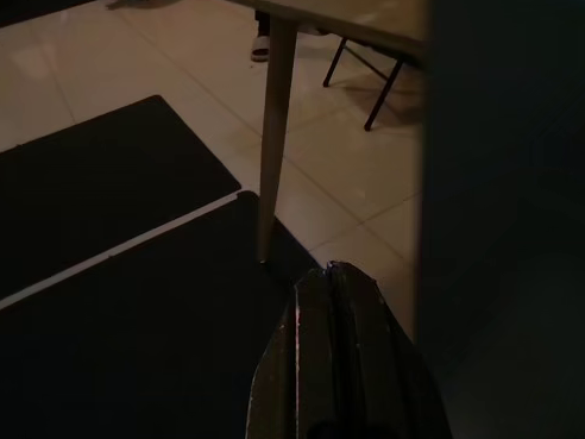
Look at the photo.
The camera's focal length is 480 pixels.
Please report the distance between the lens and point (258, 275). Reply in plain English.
Along the camera's viewing axis, point (258, 275) is 103.7 centimetres out.
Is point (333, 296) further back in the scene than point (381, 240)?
No.
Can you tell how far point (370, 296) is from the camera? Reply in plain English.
Point (370, 296) appears at a camera distance of 8.7 centimetres.
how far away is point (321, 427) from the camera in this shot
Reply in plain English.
Point (321, 427) sits 7.0 centimetres from the camera.
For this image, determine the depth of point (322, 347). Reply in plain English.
From the viewpoint of this photo, point (322, 347) is 7.8 centimetres away.
